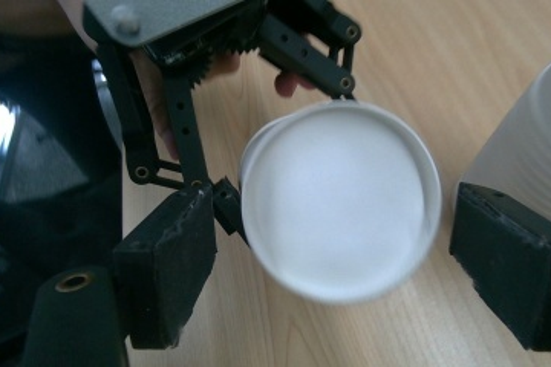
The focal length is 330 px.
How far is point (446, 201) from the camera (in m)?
0.227
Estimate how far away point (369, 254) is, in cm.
13.2
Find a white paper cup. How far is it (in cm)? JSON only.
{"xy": [343, 246], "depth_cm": 13.2}
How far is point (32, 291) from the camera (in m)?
0.248
